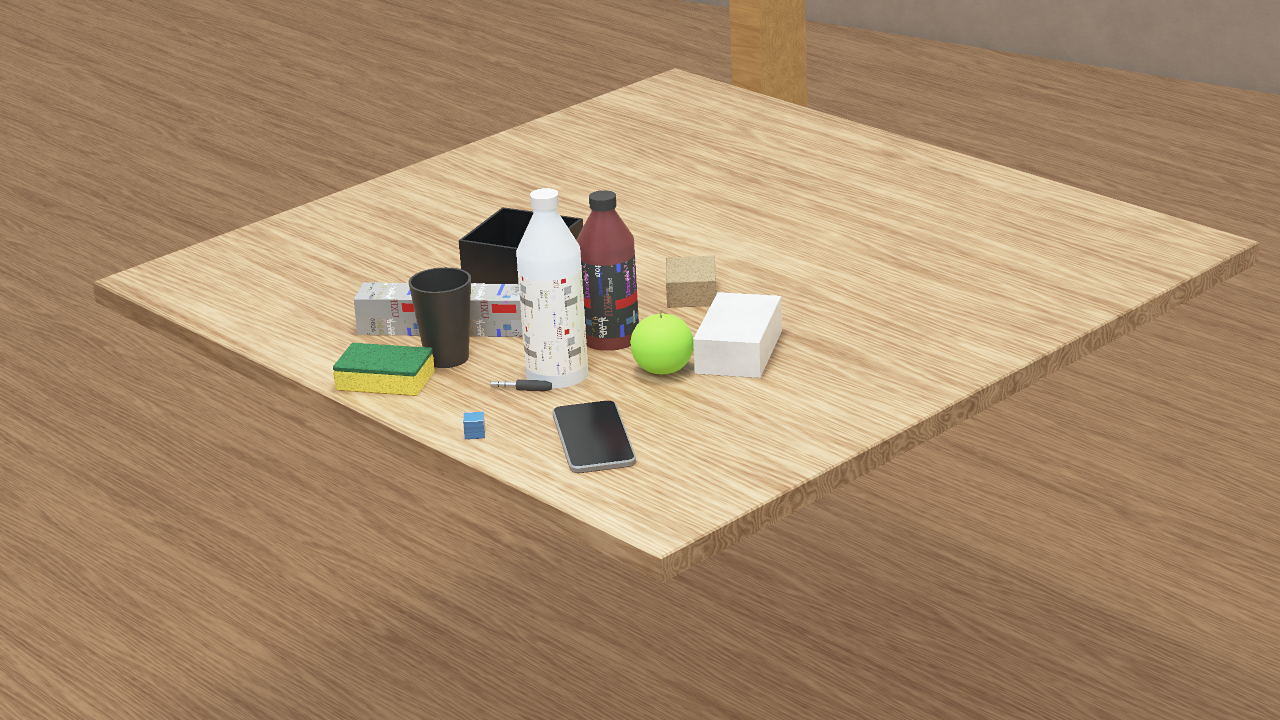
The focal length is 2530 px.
Q1. Say the depth of the box at pixel <738, 335>.
A1. 2.75 meters

Q2. What's the spatial distance between the box at pixel <738, 335> and the sponge at pixel <383, 369>?
A2. 0.39 meters

Q3. Give me the direct distance from the plug at pixel <524, 385> to the cube at pixel <474, 425>.
A3. 0.12 meters

Q4. How far away does the sponge at pixel <383, 369> sit from the point where this was shot?
A4. 2.74 meters

Q5. Tell me how far into the scene the plug at pixel <524, 385> sits, measured from the camera.
A5. 2.74 meters

